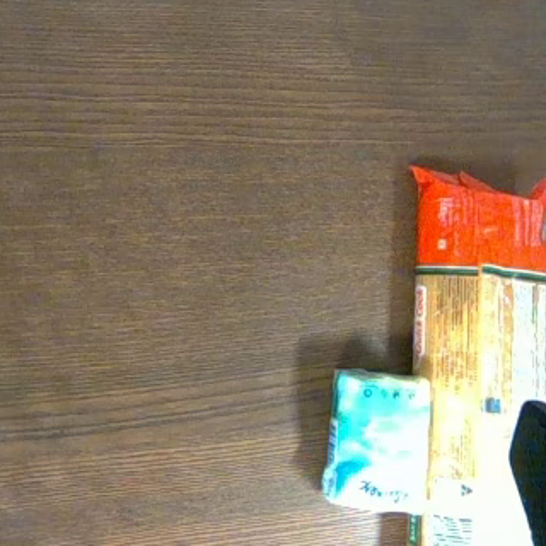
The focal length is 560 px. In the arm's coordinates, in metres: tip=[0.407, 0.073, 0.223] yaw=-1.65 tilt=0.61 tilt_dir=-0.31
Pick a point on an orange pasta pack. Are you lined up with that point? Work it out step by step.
Orange pasta pack: pixel (483, 231)
Going straight down, the gripper lands at: (177, 349)
Gap right in the picture ≈ 0.180 m
Gap up in the picture ≈ 0.072 m
Picture right, in the arm's axes = (cos(yaw), sin(yaw)) = (cos(-1.65), sin(-1.65)) = (-0.079, -0.997)
Picture up, in the arm's axes = (-sin(yaw), cos(yaw)) = (0.997, -0.079)
Move = gap right × picture right + gap up × picture up = 0.180 × (-0.079, -0.997) + 0.072 × (0.997, -0.079) = (0.058, -0.185) m
Goal = tip + move = (0.407, 0.073) + (0.058, -0.185) = (0.465, -0.112) m
Distance to move = √(0.058² + (-0.185)²) = 0.194 m
Lined up (within 0.02 m)? 0.194 ≥ 0.02, so no
